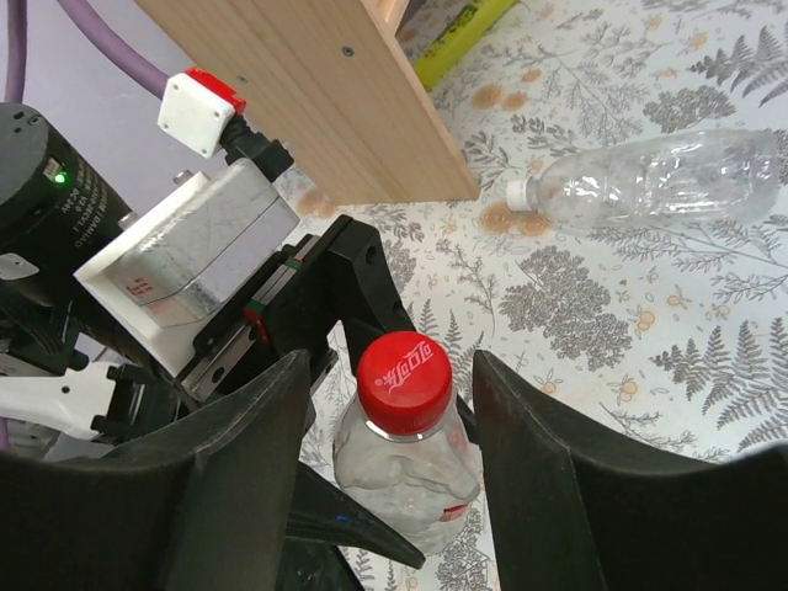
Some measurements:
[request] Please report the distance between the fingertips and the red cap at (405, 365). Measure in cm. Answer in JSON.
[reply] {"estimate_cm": 0.5}
